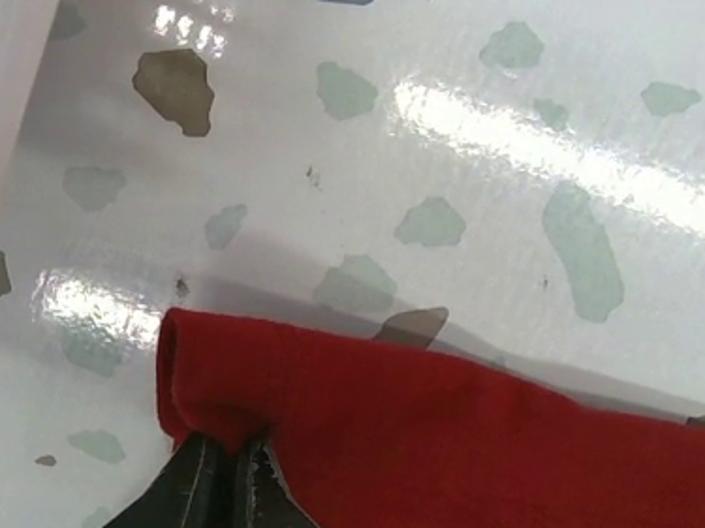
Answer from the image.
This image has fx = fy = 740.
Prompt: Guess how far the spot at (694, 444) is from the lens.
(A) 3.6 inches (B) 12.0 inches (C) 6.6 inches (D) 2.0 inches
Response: C

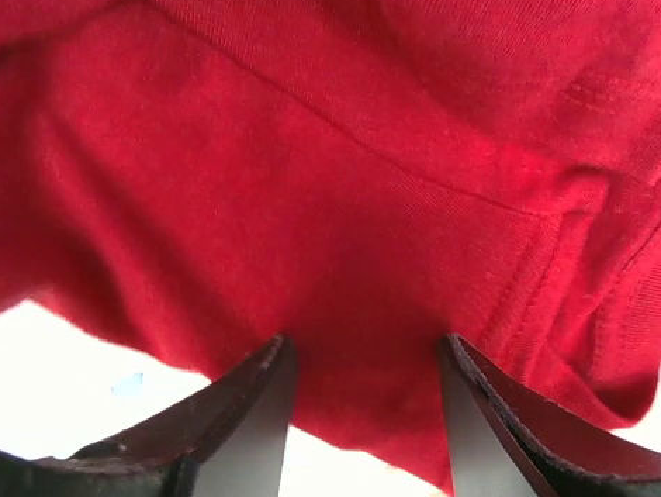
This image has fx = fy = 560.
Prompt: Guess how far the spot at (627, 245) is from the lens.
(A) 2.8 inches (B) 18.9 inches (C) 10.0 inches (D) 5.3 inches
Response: D

